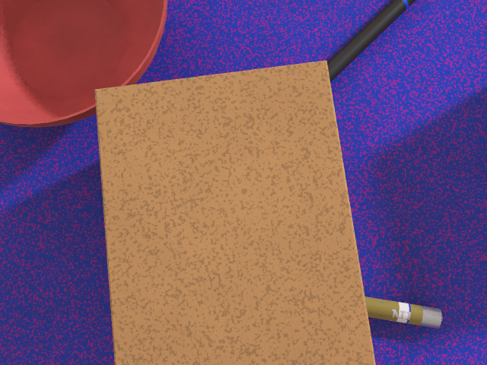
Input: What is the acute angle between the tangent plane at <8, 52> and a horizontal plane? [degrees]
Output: 42 degrees.
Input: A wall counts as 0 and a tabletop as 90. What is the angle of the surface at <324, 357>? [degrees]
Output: 90 degrees.
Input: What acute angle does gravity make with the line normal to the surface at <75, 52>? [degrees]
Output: 0 degrees.
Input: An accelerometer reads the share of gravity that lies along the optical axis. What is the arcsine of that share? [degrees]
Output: 78 degrees.
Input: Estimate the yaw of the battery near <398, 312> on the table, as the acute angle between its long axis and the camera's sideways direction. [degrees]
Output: 9 degrees.
